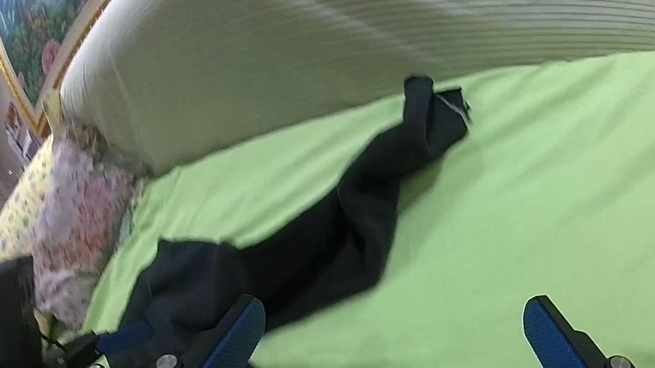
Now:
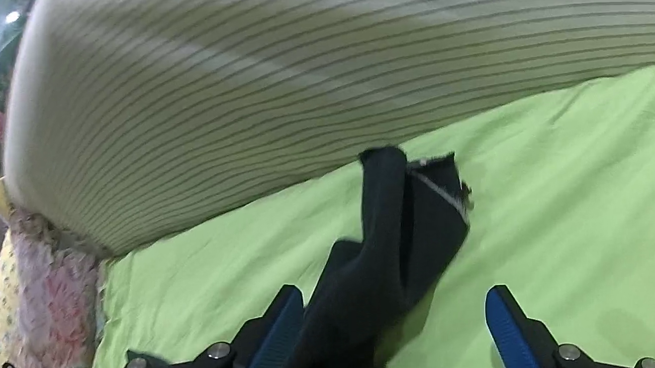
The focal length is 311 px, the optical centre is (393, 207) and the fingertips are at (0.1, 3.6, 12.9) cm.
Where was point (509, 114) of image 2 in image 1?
[494, 79]
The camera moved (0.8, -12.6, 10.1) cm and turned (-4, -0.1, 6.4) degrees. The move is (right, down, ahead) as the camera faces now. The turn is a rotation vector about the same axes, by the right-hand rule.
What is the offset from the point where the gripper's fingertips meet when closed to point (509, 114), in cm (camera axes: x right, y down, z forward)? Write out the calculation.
Same point in image 1: (494, 79)
Lens distortion: too large to triangulate
Depth by eye ≈ 25.6 cm
Right of the camera ≈ 10.5 cm
Down from the camera ≈ -8.4 cm
From the fingertips = (right, down, depth) - fingertips = (10.5, -8.4, 25.6) - (0.1, 3.6, 12.9) = (10.4, -12.0, 12.7) cm
Between the fingers? no
